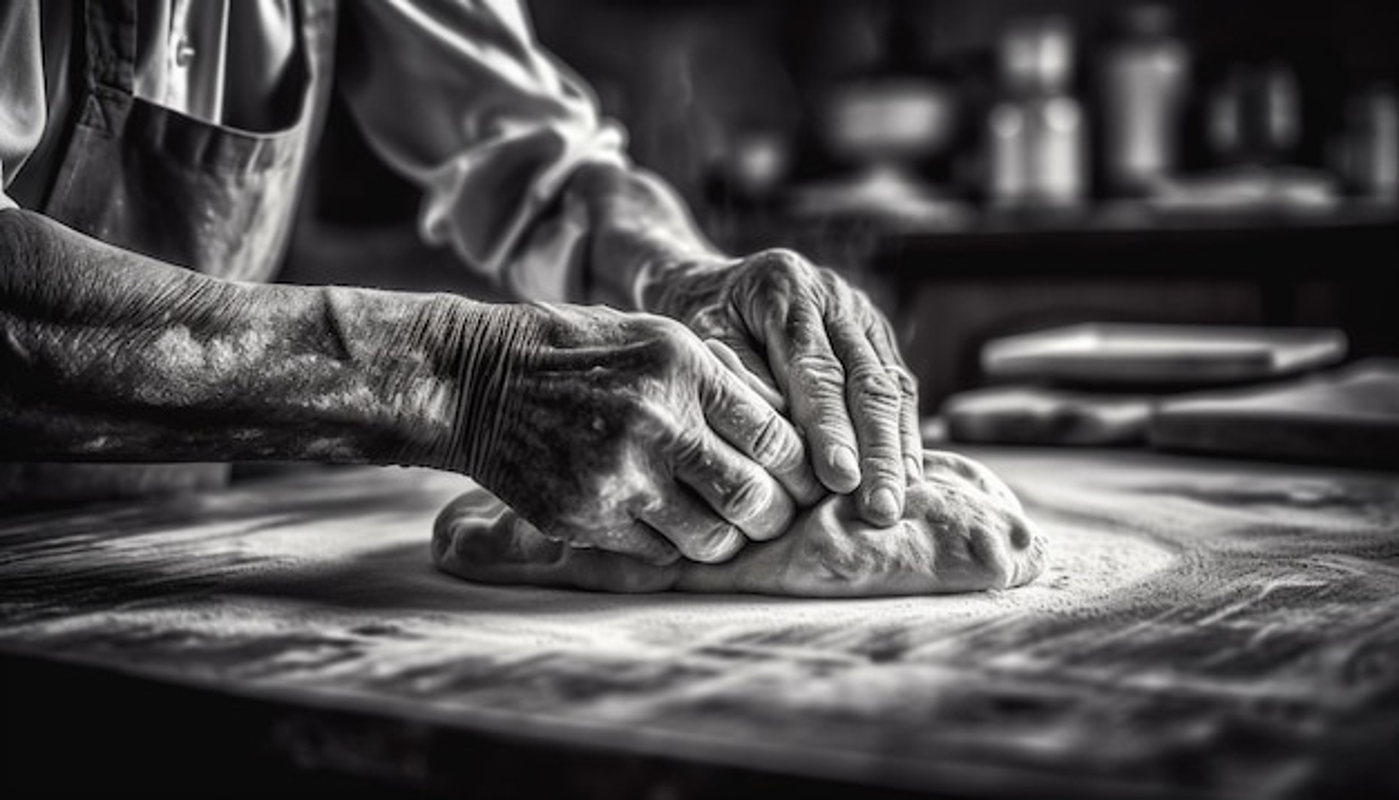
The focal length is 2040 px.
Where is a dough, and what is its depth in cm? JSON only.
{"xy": [790, 564], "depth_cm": 86.9}
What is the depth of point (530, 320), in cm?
86.3
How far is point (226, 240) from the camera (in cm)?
110.3
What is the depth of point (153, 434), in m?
0.833
